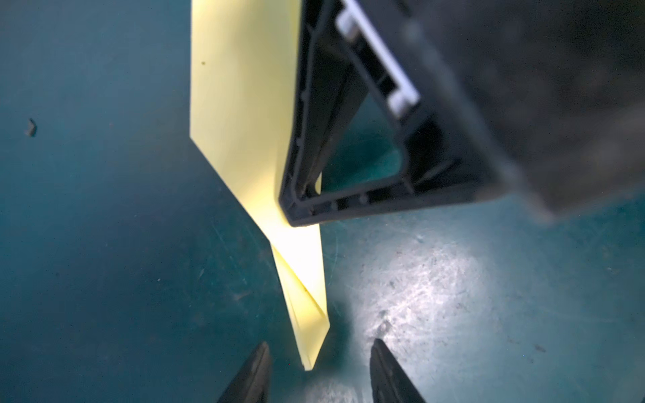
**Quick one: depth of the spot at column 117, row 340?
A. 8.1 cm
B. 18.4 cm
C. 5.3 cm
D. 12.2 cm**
D.

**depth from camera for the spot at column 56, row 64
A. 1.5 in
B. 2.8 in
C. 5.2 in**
C.

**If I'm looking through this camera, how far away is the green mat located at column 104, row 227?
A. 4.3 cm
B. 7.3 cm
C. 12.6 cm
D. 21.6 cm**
C.

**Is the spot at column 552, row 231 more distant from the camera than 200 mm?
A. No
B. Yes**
A.

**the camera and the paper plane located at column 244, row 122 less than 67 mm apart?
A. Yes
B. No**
B.

